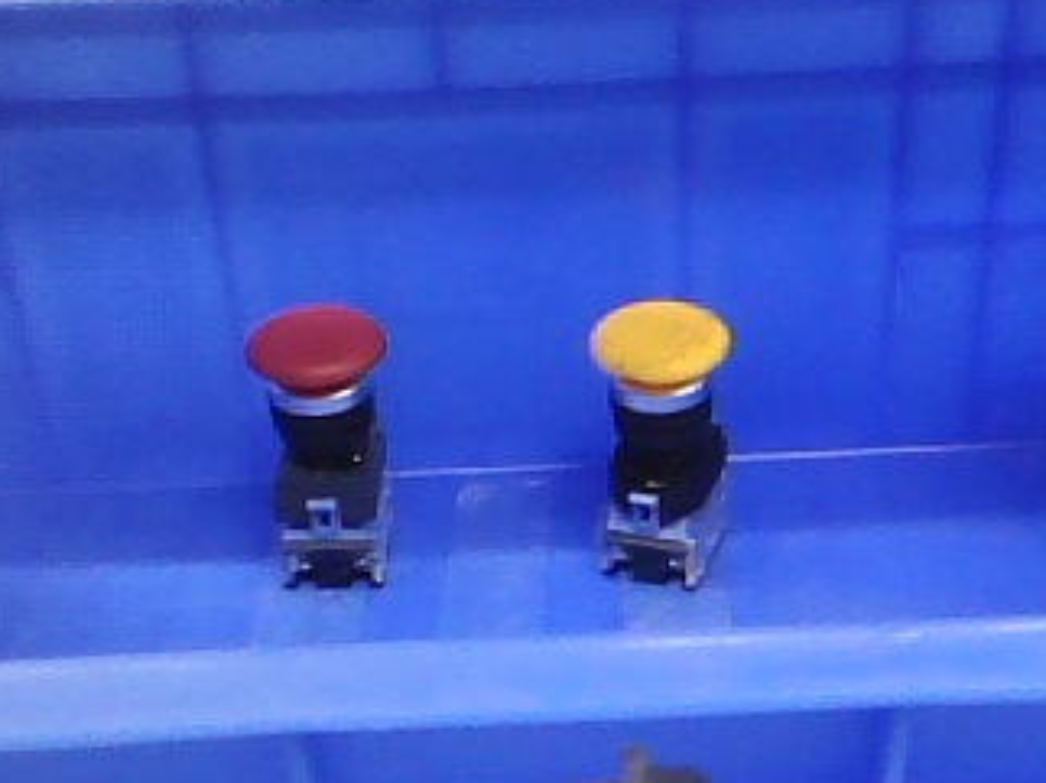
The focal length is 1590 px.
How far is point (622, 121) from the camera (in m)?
0.446
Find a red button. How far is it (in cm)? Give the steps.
Position in the image: (319, 349)
Edge pixels: (248, 362), (389, 338)
Apparent size = √((389 − 248)² + (362 − 338)²) = 143 px
Physical size ≈ 3.8 cm
Depth = focal length × physical size ÷ apparent size = 1590 × 3.8 ÷ 143 = 42.3 cm
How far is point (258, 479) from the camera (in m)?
0.501
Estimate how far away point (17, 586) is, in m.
0.461
